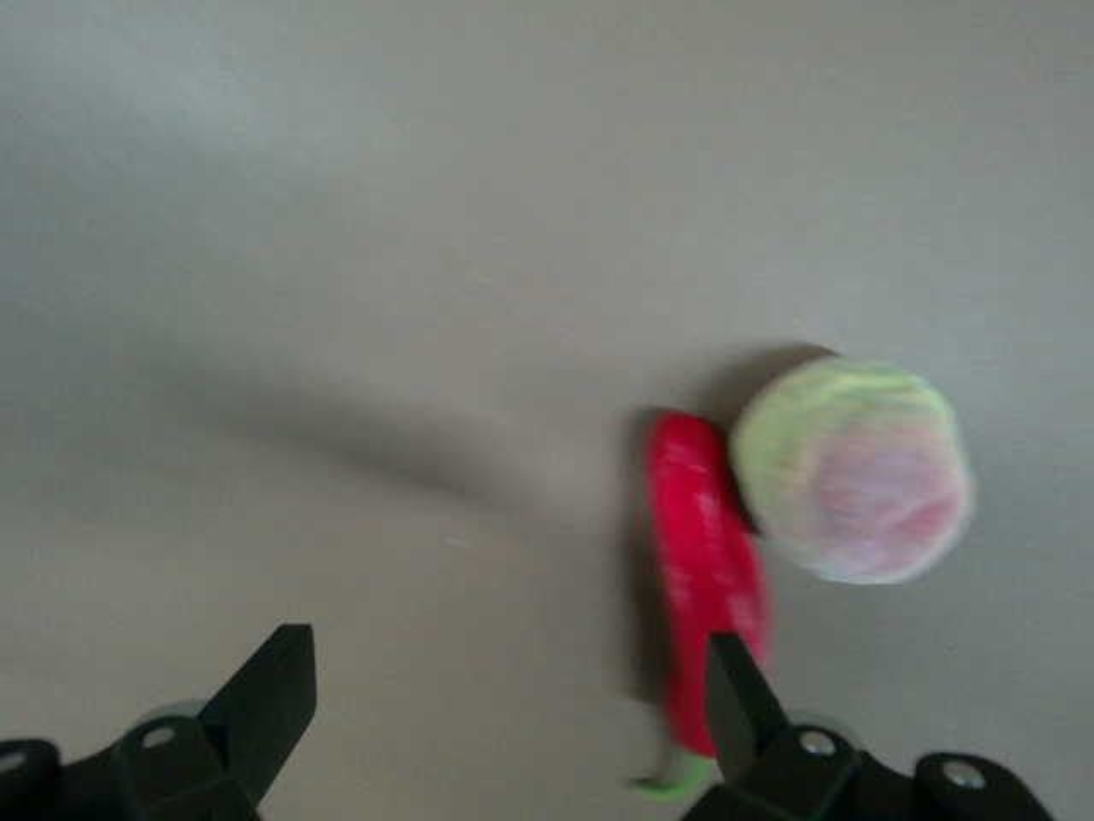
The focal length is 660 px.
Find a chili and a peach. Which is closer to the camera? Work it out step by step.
Chili: at (701, 582), depth ≈ 24.8 cm
Peach: at (853, 466), depth ≈ 20.3 cm
Depths: 20.3 < 24.8
Answer: peach
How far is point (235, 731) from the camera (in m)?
0.12
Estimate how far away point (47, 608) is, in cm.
26.5
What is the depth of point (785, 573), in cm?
27.7
